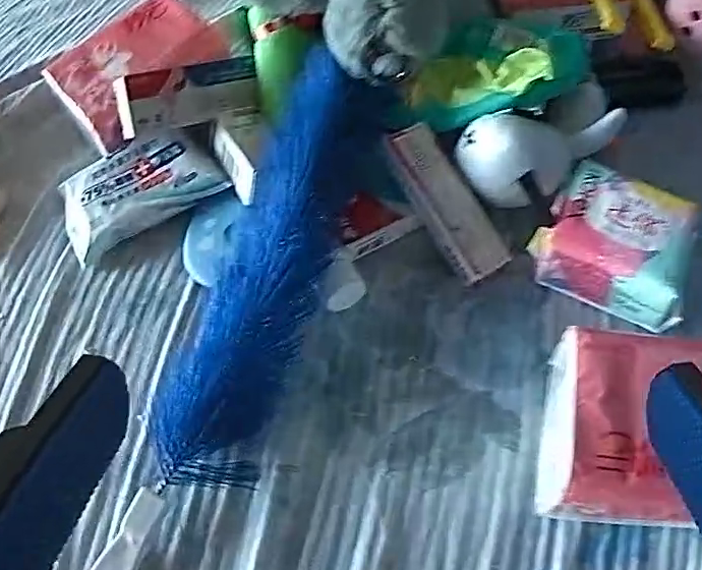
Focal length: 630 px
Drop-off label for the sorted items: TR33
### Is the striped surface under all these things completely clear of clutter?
No, a lot of items are piled on it.

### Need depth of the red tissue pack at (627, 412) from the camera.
25.4cm.

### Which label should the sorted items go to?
TR33

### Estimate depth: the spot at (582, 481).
24.1cm.

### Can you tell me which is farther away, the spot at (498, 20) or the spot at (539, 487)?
The spot at (498, 20).

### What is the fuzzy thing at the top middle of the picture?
It looks like a grey plush toy.

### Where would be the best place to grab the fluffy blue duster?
By its pale handle

